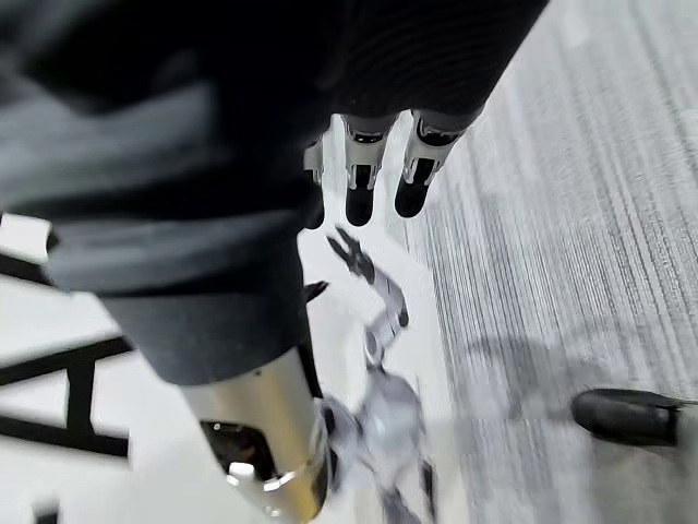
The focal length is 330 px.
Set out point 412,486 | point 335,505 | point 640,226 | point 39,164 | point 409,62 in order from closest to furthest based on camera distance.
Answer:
point 39,164, point 409,62, point 335,505, point 412,486, point 640,226

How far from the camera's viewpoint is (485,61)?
7.4cm

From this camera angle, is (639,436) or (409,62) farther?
(639,436)

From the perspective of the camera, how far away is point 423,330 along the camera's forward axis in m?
0.512

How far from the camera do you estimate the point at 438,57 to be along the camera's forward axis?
0.226 ft

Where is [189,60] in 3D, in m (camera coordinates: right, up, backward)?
(-0.018, 0.026, -0.040)

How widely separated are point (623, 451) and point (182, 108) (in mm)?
590

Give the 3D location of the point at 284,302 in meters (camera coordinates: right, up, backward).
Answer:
(-0.011, -0.006, -0.067)

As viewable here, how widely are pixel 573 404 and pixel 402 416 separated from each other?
0.261 metres

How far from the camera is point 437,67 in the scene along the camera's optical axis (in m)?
0.072

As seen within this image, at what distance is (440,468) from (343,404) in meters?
0.242

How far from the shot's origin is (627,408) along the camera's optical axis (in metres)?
0.417

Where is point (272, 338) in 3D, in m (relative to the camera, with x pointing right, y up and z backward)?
(-0.014, -0.013, -0.068)

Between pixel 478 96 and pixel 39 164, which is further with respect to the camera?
pixel 478 96

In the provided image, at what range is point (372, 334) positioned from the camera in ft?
1.204

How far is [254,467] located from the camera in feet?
0.273

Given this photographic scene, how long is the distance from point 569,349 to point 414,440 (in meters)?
0.263

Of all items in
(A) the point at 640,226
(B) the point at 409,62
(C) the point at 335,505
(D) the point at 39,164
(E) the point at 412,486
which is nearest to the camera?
(D) the point at 39,164

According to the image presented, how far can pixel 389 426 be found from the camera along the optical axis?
351 millimetres

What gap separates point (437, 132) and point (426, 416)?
0.414m

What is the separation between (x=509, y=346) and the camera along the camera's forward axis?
50.6 centimetres

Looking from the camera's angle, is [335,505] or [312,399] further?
[335,505]

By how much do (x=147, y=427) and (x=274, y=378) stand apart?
13.6cm
